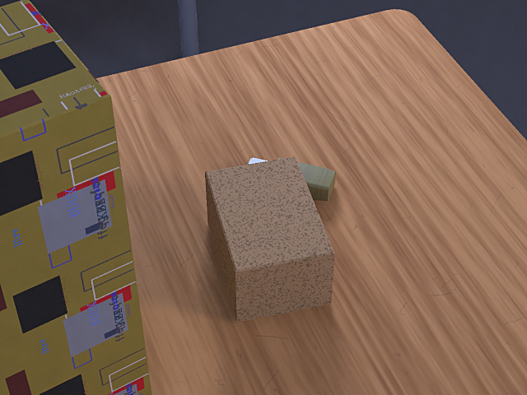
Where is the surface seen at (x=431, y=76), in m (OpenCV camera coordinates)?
(0.112, -0.081, 0.663)

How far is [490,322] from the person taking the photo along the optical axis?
20.27 inches

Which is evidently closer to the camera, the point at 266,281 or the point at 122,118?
the point at 266,281

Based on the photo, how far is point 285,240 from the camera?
50.0cm

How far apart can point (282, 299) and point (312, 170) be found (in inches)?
3.90

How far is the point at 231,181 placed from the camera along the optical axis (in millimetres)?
531

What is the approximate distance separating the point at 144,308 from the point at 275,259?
0.080 meters

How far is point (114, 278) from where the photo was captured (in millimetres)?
399

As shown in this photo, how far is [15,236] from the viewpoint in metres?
0.354

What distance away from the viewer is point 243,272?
0.488m

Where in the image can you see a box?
(268, 239)

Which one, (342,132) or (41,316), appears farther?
(342,132)

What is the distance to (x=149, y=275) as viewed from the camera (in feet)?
1.764

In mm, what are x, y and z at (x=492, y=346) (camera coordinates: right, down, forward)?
(116, 75, 504)

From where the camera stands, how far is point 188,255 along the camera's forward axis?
54.8 cm

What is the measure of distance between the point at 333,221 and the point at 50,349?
8.35 inches

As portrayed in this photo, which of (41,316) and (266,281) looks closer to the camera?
(41,316)

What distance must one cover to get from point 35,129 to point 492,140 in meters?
0.360
